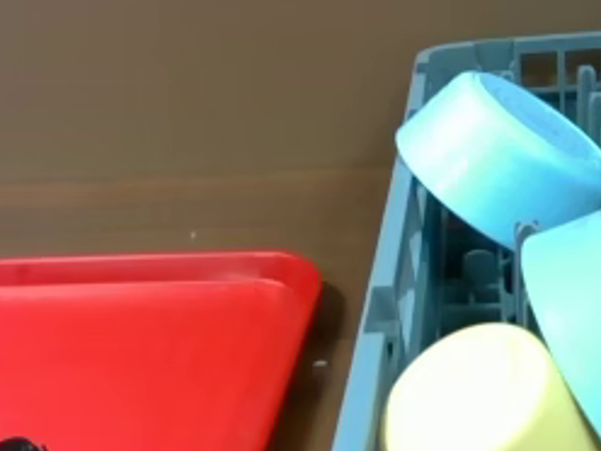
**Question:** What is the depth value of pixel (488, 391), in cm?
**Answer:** 21.9 cm.

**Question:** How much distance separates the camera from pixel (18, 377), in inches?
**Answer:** 18.0 in.

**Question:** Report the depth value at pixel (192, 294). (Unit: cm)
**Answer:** 50.1 cm.

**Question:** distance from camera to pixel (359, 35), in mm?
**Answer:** 592 mm.

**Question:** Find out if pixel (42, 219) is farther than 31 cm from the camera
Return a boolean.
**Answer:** True

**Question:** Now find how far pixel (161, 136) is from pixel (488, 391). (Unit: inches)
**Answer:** 19.6 in.

